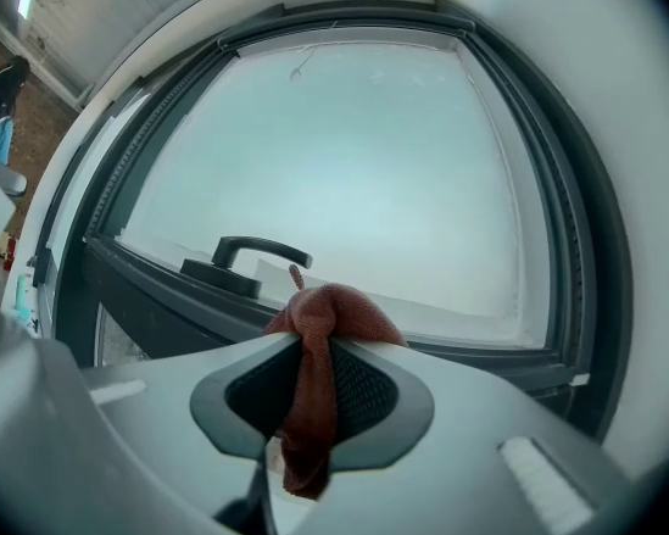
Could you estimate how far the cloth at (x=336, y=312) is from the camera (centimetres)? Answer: Approximately 10.2 centimetres.
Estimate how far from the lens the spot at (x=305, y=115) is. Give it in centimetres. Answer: 27.0 centimetres.
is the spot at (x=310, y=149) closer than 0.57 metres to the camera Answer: Yes
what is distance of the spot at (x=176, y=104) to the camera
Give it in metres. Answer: 0.279 metres from the camera.
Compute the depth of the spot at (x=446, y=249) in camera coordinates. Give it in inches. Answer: The spot at (x=446, y=249) sits about 8.3 inches away.
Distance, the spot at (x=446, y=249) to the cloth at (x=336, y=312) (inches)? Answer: approx 7.0 inches
